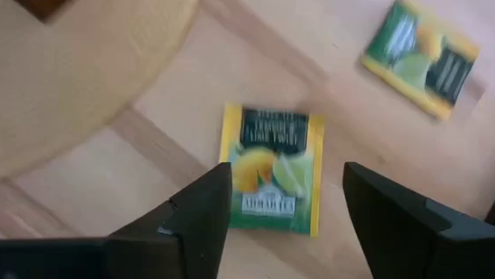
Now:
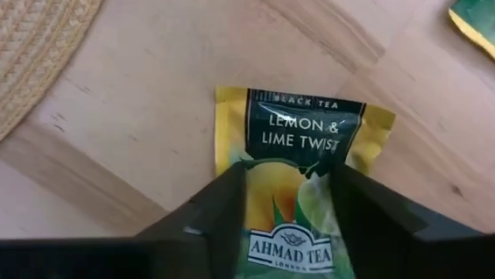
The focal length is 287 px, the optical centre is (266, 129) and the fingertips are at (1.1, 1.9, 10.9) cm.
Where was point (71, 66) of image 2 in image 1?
[156, 81]
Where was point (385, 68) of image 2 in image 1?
[329, 88]
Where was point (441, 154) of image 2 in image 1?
[368, 139]
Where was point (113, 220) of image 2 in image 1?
[173, 174]
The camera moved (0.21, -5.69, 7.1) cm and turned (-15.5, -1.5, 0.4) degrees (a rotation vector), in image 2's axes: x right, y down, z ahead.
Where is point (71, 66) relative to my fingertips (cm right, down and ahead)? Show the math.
In image 1: (156, 81)
Lens distortion: small
Without the rotation = (156, 81) rotated by (15.5, 1.5, -0.4) degrees = (155, -3)
Parallax in x = 155 − 71 = 84 px
Pixels from centre = 155 − 266 = -111 px
Depth = (focal length × move right − pixels from centre × move ahead) / parallax = (287 × 0.21 − (-111) × 7.1) / 84 = (60.27 − (-788.1)) / 84 = 848.37 / 84 = 10.1 cm
Right of the camera ≈ -7.0 cm
Down from the camera ≈ -2.3 cm
Offset = (right, down, depth) − fingertips = (-7.0, -2.3, 10.1) − (1.1, 1.9, 10.9) = (-8.1, -4.2, -0.8) cm
Would closing now pinch that exact spot? no
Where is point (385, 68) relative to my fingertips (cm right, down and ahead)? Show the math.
In image 1: (329, 88)
Lens distortion: small
Without the rotation = (329, 88) rotated by (15.5, 1.5, -0.4) degrees = (342, 2)
Parallax in y = 2 − 68 = -66 px
Pixels from centre = 2 − 129 = -127 px
Depth = (focal length × move down − pixels from centre × move ahead) / parallax = (287 × (-5.69) − (-127) × 7.1) / (-66) = (-1633.03 − (-901.7)) / (-66) = -731.33 / (-66) = 11.1 cm
Right of the camera = (x − centre x) × depth / focal length = (385 − 266) × 11.1 / 287 = 4.6 cm
Down from the camera = (y − centre y) × depth / focal length = (68 − 129) × 11.1 / 287 = -2.4 cm
Offset = (right, down, depth) − fingertips = (4.6, -2.4, 11.1) − (1.1, 1.9, 10.9) = (3.5, -4.3, 0.2) cm
Would closing now pinch that exact spot? no
